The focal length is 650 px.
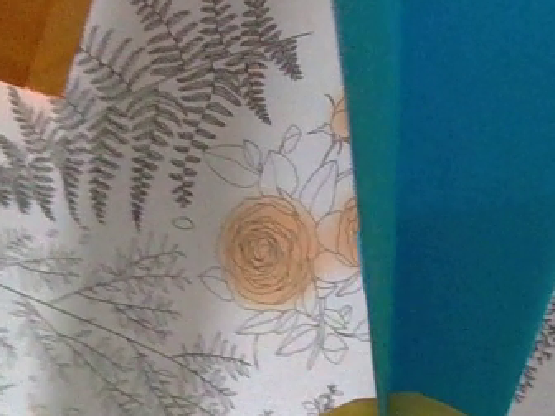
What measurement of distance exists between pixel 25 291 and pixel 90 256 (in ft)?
0.120

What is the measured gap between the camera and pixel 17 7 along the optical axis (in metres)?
0.267

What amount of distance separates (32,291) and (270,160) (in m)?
0.121

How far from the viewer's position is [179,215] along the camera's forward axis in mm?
249

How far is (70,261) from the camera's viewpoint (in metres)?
0.273

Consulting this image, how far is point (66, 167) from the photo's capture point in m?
0.276

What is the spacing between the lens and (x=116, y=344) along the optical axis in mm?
261

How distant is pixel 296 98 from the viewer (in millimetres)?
228

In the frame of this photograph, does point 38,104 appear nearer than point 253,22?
No

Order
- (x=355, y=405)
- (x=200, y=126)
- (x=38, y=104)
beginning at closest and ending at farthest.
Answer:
(x=355, y=405), (x=200, y=126), (x=38, y=104)

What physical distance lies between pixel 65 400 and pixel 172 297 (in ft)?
0.217

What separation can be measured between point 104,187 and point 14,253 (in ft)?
0.178

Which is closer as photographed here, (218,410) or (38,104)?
(218,410)

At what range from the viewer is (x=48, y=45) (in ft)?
0.865

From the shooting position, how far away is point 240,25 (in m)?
0.239

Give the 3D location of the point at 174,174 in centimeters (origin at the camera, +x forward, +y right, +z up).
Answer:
(25.1, -3.8, 1.3)

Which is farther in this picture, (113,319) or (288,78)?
(113,319)

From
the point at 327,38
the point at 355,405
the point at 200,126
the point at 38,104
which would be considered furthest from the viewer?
the point at 38,104

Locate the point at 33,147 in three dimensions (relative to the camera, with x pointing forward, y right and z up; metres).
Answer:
(0.284, -0.100, 0.025)

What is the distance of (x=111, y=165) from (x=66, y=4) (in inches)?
2.57

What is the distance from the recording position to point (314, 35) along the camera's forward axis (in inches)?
8.86

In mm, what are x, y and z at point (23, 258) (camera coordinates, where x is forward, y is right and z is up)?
(285, -103, -21)
